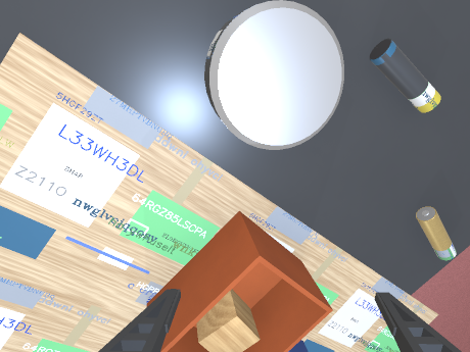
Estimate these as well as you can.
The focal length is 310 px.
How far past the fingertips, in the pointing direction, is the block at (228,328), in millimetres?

About 75 millimetres

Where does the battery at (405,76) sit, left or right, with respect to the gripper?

Right

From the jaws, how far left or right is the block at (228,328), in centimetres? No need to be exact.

3 centimetres to the left

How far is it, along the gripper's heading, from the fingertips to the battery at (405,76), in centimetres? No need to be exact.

About 12 centimetres

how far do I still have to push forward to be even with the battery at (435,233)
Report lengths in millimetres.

About 148 millimetres

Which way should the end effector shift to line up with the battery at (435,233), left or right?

Right

